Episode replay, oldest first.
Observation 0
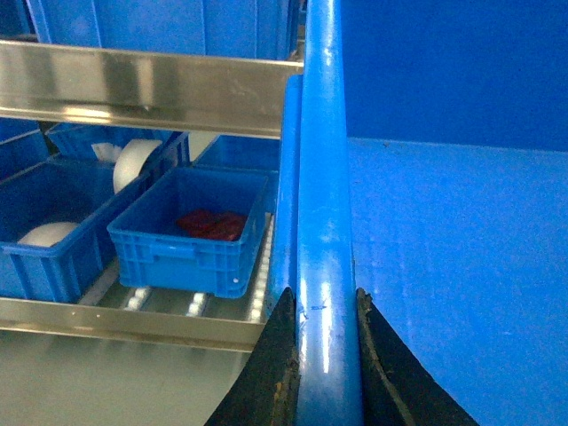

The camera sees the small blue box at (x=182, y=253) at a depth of 79.0 cm.
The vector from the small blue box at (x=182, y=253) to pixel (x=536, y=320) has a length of 68.2 cm.
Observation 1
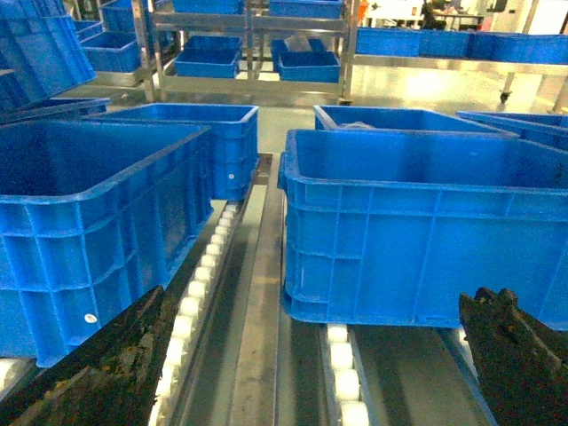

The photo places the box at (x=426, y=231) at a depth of 33.8 cm.
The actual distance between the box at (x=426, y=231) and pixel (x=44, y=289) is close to 33.9 cm.
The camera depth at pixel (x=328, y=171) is 64.6 cm.
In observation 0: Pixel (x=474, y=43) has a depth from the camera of 24.7 cm.
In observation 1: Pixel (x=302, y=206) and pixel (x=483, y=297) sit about 23.9 cm from each other.
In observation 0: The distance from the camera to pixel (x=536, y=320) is 24.3 cm.
